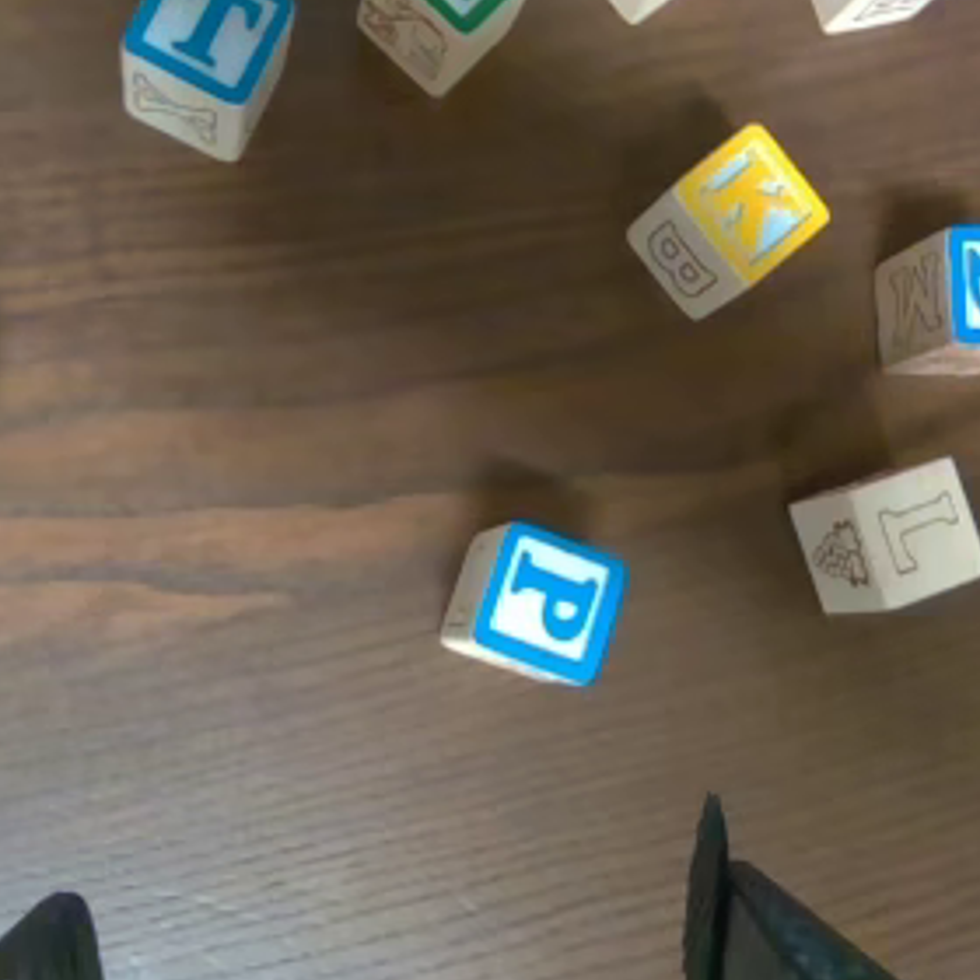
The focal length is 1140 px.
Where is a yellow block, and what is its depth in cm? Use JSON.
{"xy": [754, 204], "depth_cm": 26.9}
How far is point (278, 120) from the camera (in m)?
0.282
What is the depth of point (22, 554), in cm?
26.3
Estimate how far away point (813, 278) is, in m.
0.304
